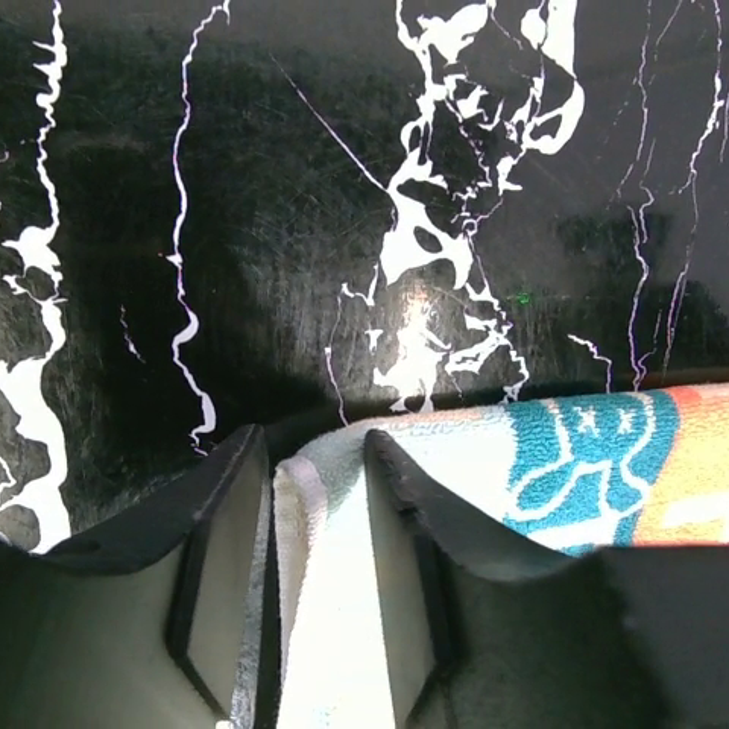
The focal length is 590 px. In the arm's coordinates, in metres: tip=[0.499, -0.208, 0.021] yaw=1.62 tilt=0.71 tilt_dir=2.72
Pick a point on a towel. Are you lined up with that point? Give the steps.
Towel: pixel (678, 463)
Going straight down, the gripper lands at: (310, 446)
Offset right in the picture: about 0.122 m
Offset up in the picture: about -0.018 m
Picture right, in the arm's axes = (cos(yaw), sin(yaw)) = (cos(1.62), sin(1.62)) = (-0.049, 0.999)
Picture up, in the arm's axes = (-sin(yaw), cos(yaw)) = (-0.999, -0.049)
Move = offset right * picture right + offset up * picture up = 0.122 * (-0.049, 0.999) + (-0.018) * (-0.999, -0.049) = (0.012, 0.123) m
Target = tip + move = (0.499, -0.208) + (0.012, 0.123) = (0.511, -0.085) m
Distance to move = sqrt(0.012^2 + 0.123^2) = 0.124 m
Lined up (within 0.02 m)? 0.124 >= 0.02, so no
